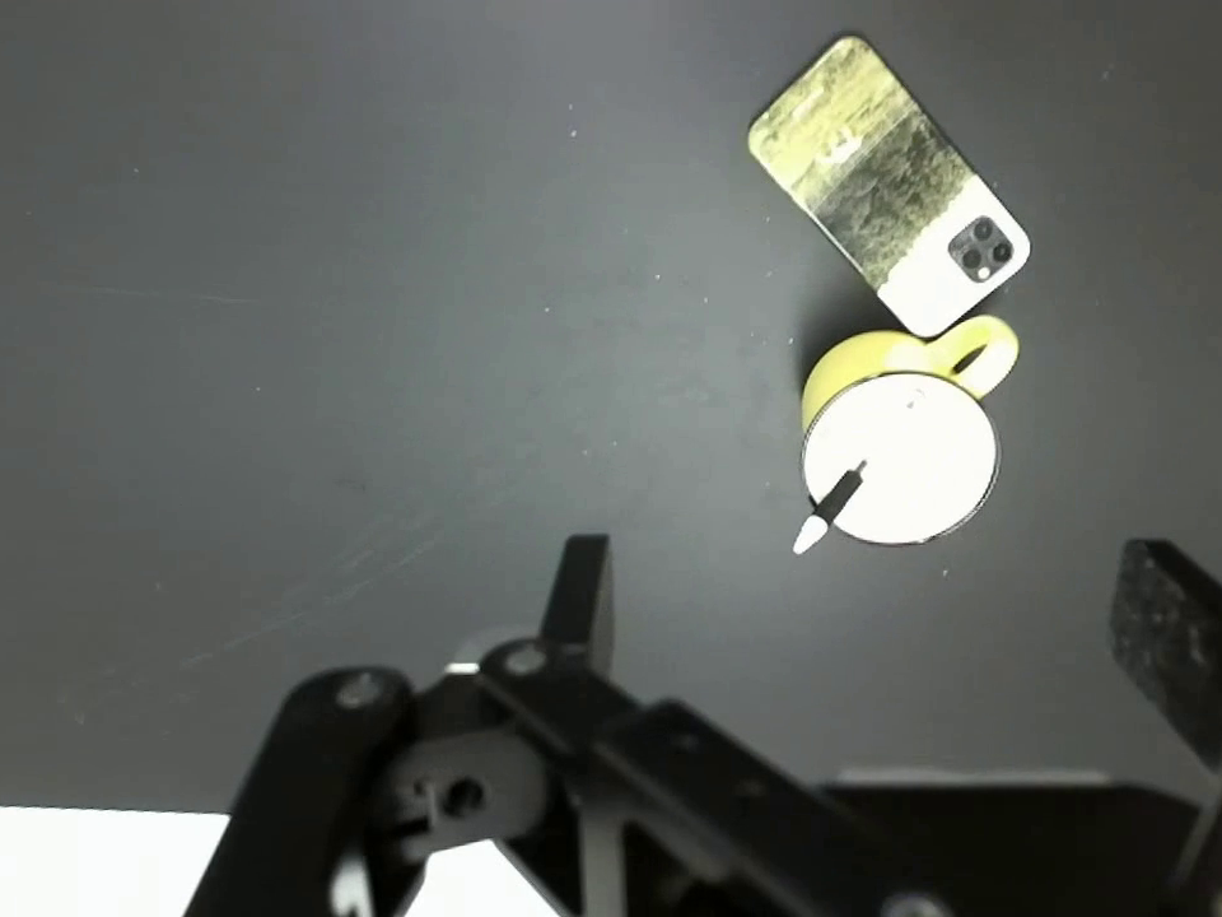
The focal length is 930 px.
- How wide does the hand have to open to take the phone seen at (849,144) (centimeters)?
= 7.4
